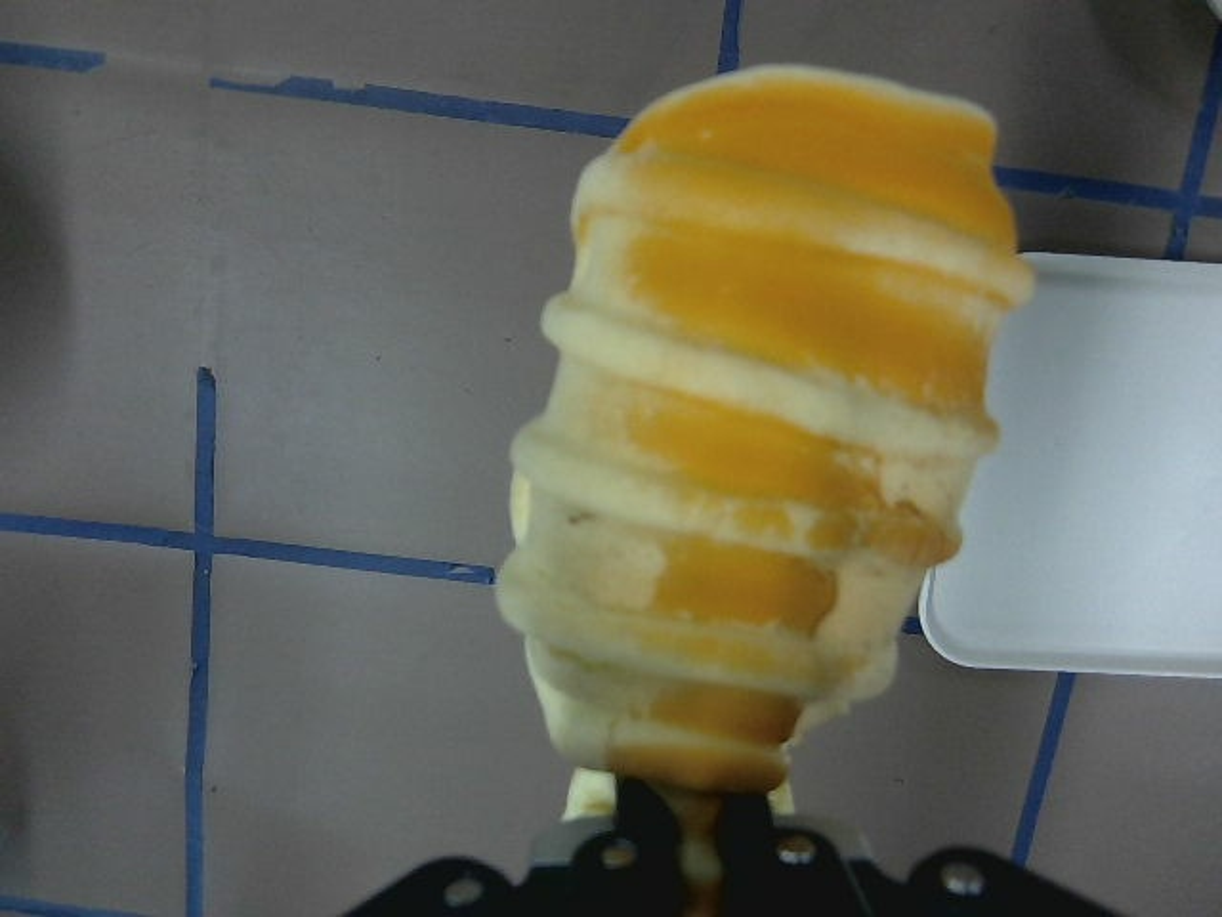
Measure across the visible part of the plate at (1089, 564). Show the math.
Real size ≈ 22.5 cm
Edge pixels: (1069, 669), (1083, 257)
Apparent size = √((1083 - 1069)² + (669 - 257)²) = 412 px
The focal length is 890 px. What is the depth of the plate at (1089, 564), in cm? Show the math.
Depth = focal length · real size / apparent size = 890 · 22.5 / 412 = 48.6 cm
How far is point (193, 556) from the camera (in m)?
0.483
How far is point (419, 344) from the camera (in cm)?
45.8
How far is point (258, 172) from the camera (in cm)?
43.8
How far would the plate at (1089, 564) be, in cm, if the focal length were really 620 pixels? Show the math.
Depth = focal length · real size / apparent size = 620 · 22.5 / 412 = 33.9 cm
